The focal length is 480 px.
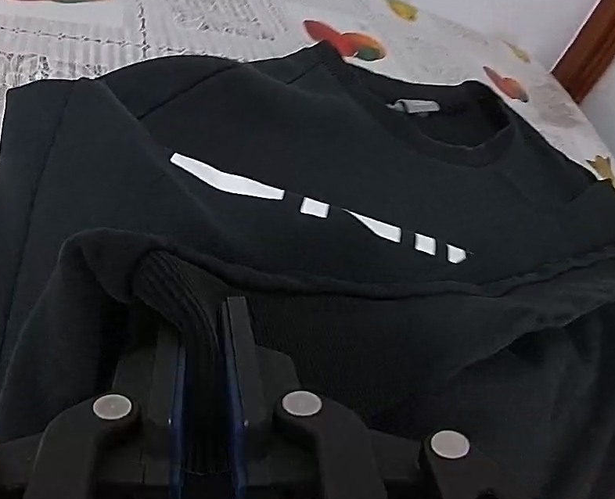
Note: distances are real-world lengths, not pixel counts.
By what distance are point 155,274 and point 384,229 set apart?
0.529ft

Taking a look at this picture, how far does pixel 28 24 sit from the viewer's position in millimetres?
240

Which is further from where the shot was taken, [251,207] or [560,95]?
[560,95]

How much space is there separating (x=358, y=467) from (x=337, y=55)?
1.014 feet

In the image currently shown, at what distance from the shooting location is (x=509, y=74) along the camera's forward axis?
21.72 inches

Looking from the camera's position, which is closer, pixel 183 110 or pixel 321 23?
pixel 183 110

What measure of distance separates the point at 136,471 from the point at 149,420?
1.0cm

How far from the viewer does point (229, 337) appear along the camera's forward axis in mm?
101

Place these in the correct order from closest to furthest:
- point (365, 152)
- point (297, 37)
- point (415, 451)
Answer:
point (415, 451), point (365, 152), point (297, 37)

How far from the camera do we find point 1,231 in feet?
0.519

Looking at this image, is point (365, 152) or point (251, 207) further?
point (365, 152)

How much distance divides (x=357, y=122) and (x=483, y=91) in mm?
176

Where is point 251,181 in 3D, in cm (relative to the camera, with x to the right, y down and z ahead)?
(-2.7, -3.2, 22.7)

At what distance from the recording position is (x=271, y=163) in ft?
0.788

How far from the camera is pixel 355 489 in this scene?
2.56 inches

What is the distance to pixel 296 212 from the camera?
0.228 metres

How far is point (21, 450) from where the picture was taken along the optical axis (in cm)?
6.5

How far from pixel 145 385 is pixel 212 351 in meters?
0.020

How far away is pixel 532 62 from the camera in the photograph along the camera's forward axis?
640 millimetres

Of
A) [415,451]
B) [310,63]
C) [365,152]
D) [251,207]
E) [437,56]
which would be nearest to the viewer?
[415,451]

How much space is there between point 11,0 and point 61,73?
0.087 meters

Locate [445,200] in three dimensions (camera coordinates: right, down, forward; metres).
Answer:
(0.086, -0.028, 0.289)

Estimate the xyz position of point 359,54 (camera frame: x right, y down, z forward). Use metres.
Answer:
(0.050, -0.166, 0.393)
